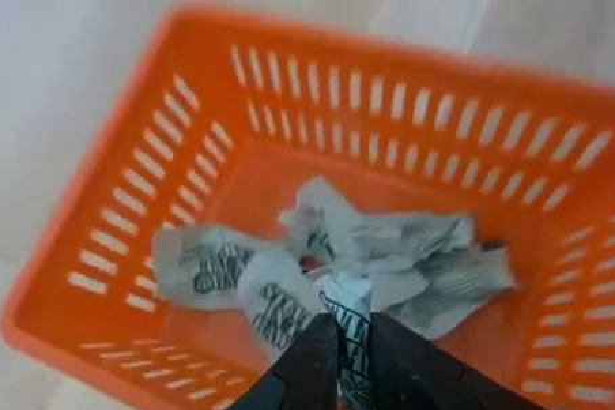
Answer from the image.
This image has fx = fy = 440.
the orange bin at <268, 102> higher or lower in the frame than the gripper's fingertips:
Higher.
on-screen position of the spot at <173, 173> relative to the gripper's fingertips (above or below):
Above.
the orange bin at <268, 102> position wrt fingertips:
Left 0.9 inches, up 2.0 inches, forward 2.6 inches.
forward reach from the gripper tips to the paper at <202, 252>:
2.1 inches.
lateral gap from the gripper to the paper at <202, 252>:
Left 1.9 inches.
